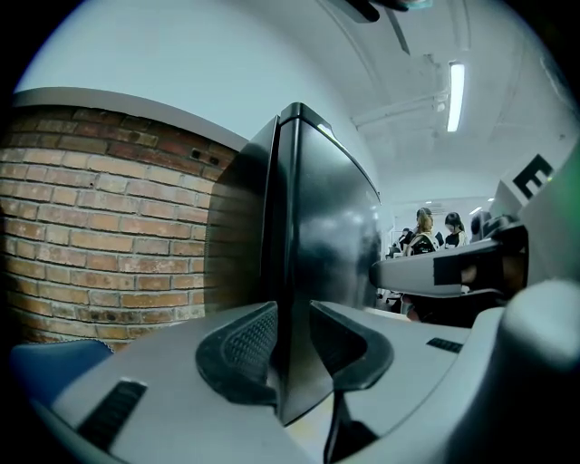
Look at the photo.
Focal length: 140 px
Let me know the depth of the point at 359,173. approx. 8.5 in
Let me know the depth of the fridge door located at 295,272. approx. 5.0 in
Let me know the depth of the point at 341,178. approx. 6.6 in
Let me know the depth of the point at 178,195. approx. 15.4 in
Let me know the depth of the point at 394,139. approx. 74.6 in
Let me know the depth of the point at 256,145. approx. 6.8 in
